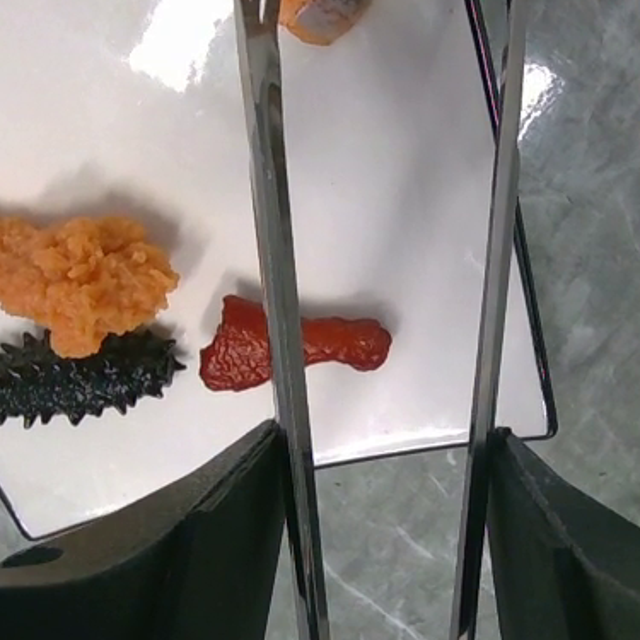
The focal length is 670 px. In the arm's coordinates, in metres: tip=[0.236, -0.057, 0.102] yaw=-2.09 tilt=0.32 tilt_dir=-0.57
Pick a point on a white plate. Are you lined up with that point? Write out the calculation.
White plate: at (53, 79)
Where the gripper would land: (394, 276)
Gap right in the image: about -0.095 m
Gap up in the image: about 0.061 m
Image right, in the arm's axes = (cos(yaw), sin(yaw)) = (cos(-2.09), sin(-2.09)) = (-0.496, -0.868)
Image up, in the arm's axes = (-sin(yaw), cos(yaw)) = (0.868, -0.496)
Move = gap right * image right + gap up * image up = -0.095 * (-0.496, -0.868) + 0.061 * (0.868, -0.496) = (0.100, 0.052) m
New position = tip + move = (0.236, -0.057) + (0.100, 0.052) = (0.336, -0.005) m
Distance to move = sqrt(0.100^2 + 0.052^2) = 0.113 m
Lined up (within 0.02 m)? 0.113 >= 0.02, so no
